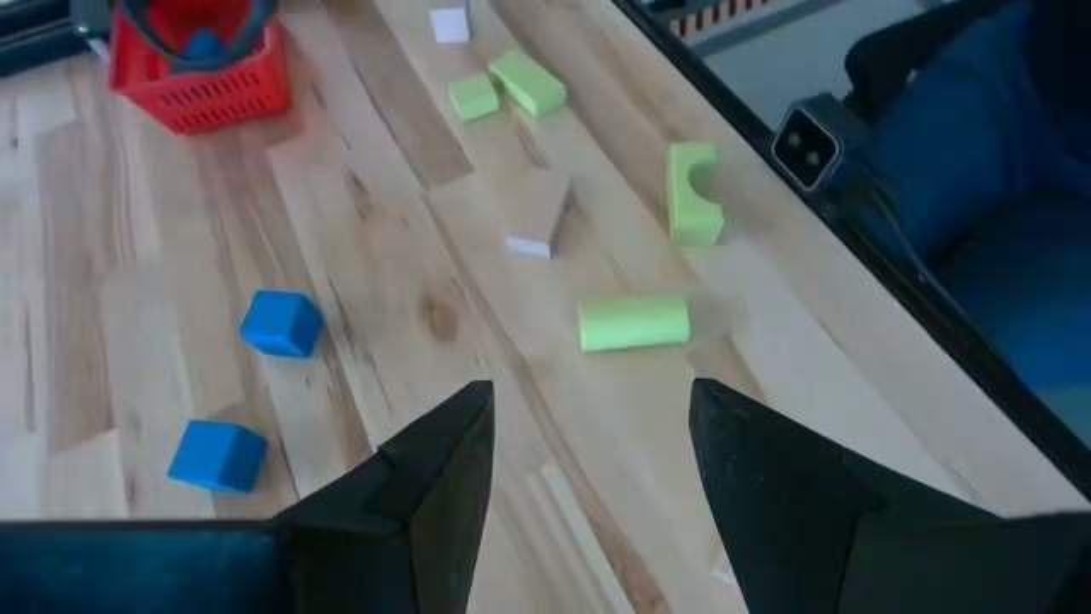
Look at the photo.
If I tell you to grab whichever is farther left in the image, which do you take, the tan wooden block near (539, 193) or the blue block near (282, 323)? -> the blue block
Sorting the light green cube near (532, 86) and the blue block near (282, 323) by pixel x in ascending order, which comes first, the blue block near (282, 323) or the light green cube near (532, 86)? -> the blue block
